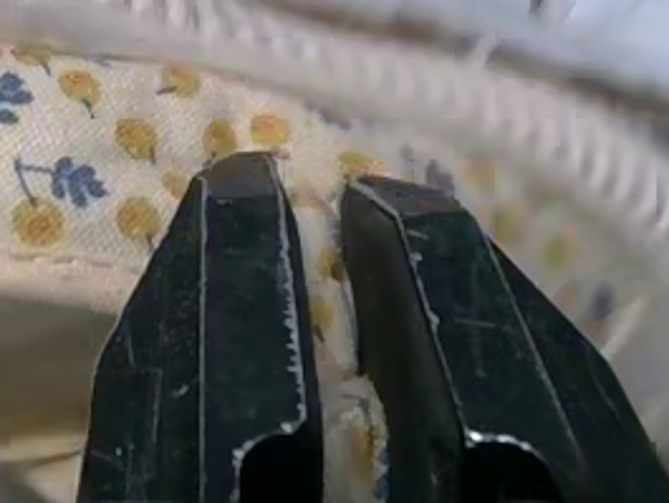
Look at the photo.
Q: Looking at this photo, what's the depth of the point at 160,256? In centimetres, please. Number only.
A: 8.1
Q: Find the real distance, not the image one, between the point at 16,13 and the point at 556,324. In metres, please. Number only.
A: 0.070
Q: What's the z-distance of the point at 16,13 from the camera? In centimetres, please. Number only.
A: 11.1
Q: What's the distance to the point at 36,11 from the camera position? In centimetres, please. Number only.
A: 11.1
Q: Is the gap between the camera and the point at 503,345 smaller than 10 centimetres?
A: Yes
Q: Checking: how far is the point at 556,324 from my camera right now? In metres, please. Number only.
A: 0.078
